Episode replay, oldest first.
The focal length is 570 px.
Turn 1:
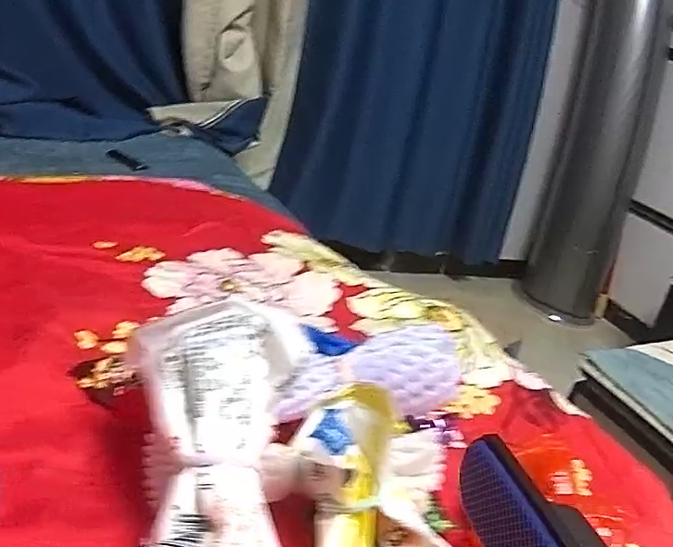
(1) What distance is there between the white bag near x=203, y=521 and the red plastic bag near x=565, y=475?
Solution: Just about 0.19 m.
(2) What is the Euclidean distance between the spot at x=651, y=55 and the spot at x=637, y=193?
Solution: Close to 0.64 m.
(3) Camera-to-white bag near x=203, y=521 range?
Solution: Around 0.18 m.
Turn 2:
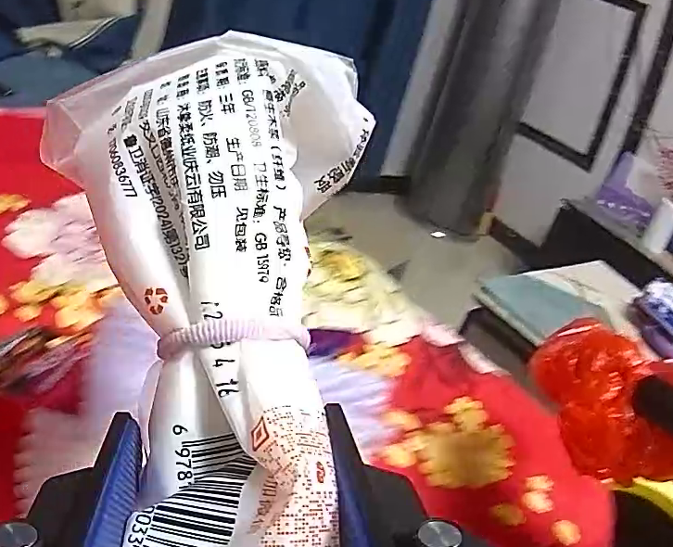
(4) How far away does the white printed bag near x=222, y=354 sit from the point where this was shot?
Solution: Estimated at 0.11 m.
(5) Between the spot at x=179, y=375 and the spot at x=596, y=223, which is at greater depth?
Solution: The spot at x=596, y=223, it's more distant.
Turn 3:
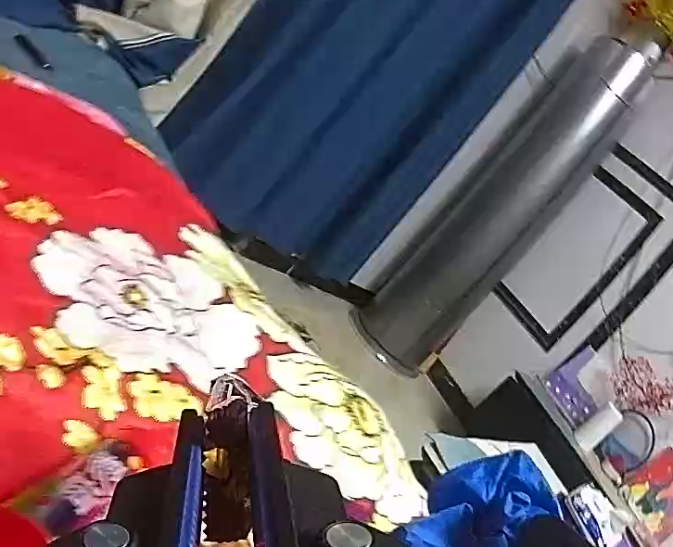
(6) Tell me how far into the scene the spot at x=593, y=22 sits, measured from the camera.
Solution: About 2.39 m.
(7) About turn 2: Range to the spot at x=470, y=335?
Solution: About 1.02 m from the camera.
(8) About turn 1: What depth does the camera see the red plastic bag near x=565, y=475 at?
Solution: Estimated at 0.27 m.
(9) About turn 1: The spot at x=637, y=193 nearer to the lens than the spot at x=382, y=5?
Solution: no
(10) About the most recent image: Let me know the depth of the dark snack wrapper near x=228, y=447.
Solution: It's roughly 0.11 m from the lens.
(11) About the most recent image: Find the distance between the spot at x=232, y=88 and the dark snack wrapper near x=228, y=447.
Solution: Approximately 1.78 m.
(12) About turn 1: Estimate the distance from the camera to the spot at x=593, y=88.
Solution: The spot at x=593, y=88 sits about 2.23 m away.
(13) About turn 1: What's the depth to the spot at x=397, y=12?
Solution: I'd estimate 1.90 m.
